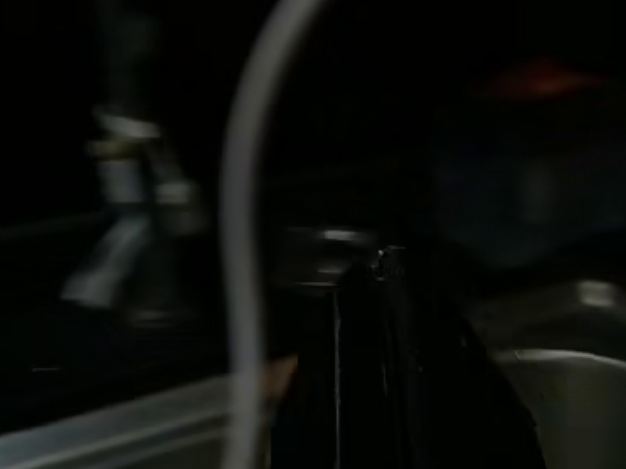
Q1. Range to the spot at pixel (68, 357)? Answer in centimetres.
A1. About 35.9 cm from the camera.

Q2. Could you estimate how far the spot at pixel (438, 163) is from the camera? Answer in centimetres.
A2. About 41.3 cm.

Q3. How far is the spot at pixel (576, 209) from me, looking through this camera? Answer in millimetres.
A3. I'd estimate 409 mm.

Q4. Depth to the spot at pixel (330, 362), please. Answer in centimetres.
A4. It's about 8.2 cm away.

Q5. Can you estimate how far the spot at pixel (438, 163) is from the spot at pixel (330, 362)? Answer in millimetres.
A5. Looks like 344 mm.

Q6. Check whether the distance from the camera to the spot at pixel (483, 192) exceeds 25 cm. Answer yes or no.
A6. yes

